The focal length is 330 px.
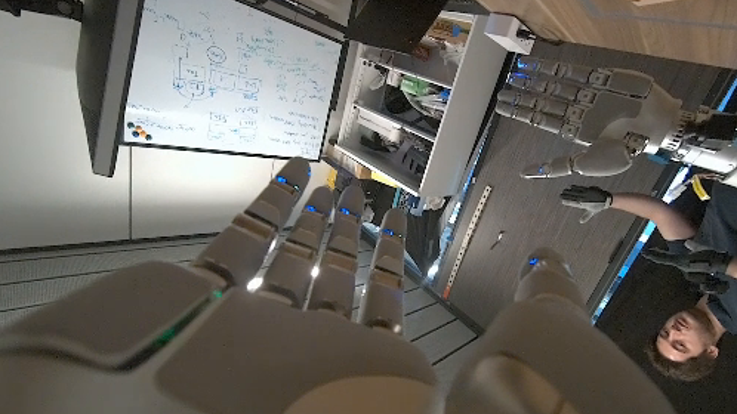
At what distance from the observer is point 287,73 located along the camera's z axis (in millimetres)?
2091

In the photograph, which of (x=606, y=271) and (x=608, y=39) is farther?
(x=606, y=271)

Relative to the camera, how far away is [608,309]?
1771 millimetres

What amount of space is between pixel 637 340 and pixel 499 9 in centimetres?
185.9

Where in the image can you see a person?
(733,274)

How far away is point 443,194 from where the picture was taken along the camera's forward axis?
2.27 m

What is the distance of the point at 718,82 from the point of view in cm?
122.4

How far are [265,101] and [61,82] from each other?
3.039 ft

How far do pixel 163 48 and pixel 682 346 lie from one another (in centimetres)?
259.7

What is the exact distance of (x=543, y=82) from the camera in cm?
35.8

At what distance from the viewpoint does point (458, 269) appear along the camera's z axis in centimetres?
245.5

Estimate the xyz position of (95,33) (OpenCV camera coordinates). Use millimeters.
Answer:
(-427, -250, 572)

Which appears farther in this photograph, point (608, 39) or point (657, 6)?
point (608, 39)

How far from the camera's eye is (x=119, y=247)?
2.09 meters

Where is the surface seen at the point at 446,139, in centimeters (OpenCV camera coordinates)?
(49.0, -38.0, 202.9)

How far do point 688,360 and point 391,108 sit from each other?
2122mm

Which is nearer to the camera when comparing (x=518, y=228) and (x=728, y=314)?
(x=728, y=314)

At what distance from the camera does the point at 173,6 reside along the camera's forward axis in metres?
1.67
